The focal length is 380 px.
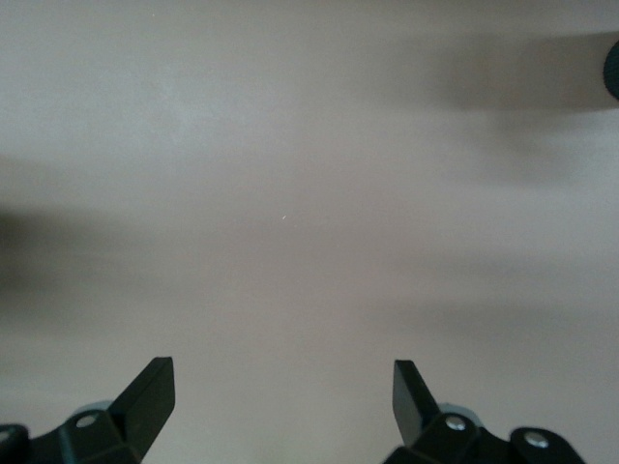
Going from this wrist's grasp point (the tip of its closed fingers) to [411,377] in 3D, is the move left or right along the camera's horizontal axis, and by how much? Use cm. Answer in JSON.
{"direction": "right", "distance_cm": 4.6}

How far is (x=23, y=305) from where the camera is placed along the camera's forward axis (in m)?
0.620

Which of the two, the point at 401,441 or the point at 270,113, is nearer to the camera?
the point at 270,113

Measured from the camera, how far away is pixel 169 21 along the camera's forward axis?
520 mm

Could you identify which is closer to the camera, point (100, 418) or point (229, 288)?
point (100, 418)

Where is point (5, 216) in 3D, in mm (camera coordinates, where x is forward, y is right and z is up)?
(593, -491, 28)

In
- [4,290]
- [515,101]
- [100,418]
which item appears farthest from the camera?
[4,290]

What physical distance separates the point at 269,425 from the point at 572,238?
55.4 centimetres

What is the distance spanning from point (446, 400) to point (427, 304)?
0.165 metres

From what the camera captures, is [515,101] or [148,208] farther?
[148,208]

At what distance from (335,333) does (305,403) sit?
134mm

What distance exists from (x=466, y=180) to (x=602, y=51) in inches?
9.13

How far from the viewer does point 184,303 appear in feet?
1.958

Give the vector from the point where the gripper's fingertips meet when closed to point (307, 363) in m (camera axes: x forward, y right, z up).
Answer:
(0.436, 0.003, -0.150)

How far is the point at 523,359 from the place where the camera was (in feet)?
1.871

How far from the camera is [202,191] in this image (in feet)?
1.841

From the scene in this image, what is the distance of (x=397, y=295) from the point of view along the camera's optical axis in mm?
568

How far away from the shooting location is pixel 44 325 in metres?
0.624

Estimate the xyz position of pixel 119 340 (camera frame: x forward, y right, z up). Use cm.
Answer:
(61.9, -32.1, -17.9)

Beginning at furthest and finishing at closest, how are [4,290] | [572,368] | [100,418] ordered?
[4,290], [572,368], [100,418]

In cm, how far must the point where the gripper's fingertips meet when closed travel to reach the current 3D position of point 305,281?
41.1

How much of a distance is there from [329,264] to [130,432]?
45.8 centimetres

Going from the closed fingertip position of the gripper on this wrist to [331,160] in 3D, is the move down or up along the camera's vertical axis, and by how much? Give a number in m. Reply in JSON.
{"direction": "up", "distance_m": 0.164}

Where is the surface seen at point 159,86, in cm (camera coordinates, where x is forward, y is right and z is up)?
(53.8, -22.1, 21.3)

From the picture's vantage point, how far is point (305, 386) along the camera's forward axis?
1.992ft

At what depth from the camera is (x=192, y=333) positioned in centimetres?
60.6

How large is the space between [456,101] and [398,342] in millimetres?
363
